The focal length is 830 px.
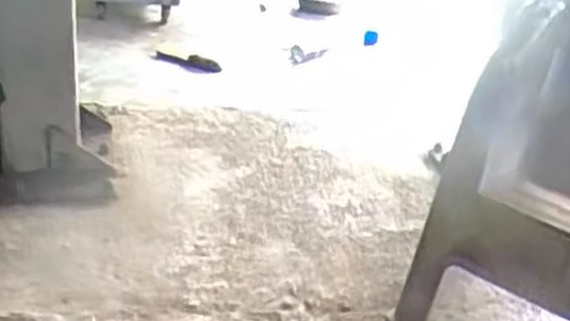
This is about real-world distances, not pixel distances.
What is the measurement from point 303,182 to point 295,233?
11.13 inches

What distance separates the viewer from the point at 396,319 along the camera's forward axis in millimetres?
1473

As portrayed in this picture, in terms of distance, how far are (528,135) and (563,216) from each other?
145mm

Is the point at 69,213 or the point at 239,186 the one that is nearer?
the point at 69,213

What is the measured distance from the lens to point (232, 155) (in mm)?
2061

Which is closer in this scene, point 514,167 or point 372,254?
point 514,167

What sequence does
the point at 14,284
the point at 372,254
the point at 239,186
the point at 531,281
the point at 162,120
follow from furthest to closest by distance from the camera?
1. the point at 162,120
2. the point at 239,186
3. the point at 372,254
4. the point at 14,284
5. the point at 531,281

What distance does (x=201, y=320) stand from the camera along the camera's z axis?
145.6cm

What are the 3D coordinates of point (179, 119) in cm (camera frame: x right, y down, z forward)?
(-28.2, -10.9, 222.4)

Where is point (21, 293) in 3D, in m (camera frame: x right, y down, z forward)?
(-0.474, 0.240, 1.474)

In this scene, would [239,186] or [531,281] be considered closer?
[531,281]

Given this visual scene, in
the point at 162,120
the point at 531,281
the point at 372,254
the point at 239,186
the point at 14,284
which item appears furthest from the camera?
the point at 162,120

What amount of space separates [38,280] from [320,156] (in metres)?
0.900

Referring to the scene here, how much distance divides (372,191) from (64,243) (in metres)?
0.715

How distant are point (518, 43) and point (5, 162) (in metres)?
1.121

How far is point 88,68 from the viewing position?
2335 mm

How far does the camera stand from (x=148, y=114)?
91.29 inches

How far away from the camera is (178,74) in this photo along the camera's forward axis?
2486mm

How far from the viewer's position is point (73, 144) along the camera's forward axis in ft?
6.169

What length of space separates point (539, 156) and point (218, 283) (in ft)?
2.068

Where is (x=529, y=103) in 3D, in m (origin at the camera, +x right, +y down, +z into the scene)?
(0.377, -0.087, 1.285)

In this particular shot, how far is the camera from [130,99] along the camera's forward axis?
2.425m

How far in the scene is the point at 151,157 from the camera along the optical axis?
199.6 centimetres
